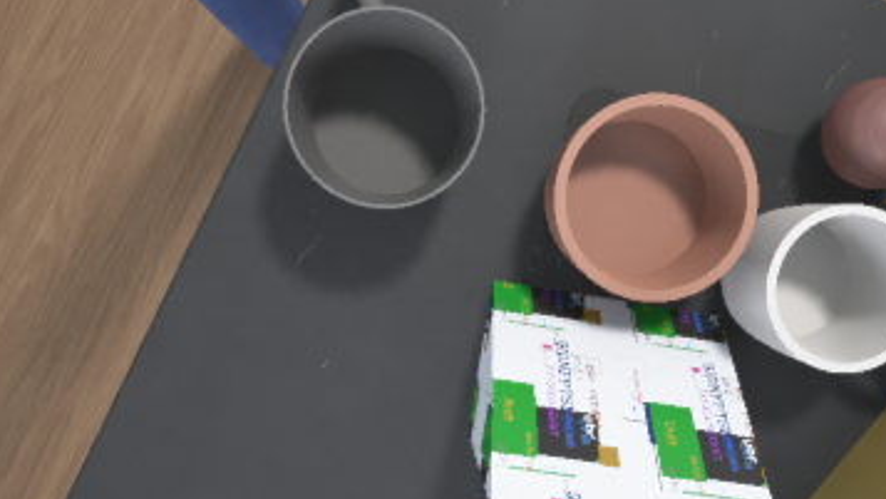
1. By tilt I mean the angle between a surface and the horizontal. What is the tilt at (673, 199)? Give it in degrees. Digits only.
0
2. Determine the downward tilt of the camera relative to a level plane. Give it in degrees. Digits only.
86
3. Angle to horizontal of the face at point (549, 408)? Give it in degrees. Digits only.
56
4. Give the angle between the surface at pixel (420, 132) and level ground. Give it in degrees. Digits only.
0
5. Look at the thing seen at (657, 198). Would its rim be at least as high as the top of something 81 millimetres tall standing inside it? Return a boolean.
false
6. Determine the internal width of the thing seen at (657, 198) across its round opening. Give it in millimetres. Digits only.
80
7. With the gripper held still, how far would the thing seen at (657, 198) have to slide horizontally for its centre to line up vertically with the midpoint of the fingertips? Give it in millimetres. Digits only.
121
